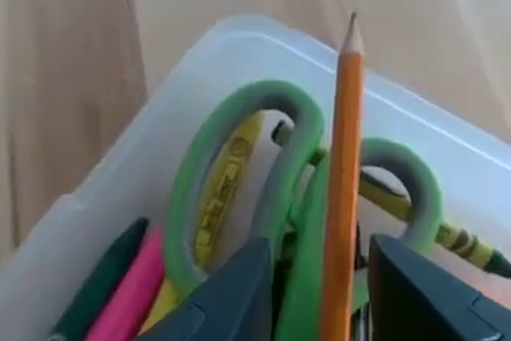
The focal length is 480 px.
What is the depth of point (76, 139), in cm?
15.5
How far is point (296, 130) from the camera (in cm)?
13.9
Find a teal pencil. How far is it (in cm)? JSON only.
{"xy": [64, 340], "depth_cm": 12.1}
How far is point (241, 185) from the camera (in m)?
0.15
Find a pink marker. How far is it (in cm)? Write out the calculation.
Location: (120, 319)
Opposite edges: (115, 289), (148, 309)
Size in the image = √((148 - 115)² + (309 - 289)²) = 39 px
Actual size ≈ 1.0 cm
Depth = focal length × actual size / size in the image = 480 × 1.0 / 39 = 12.3 cm
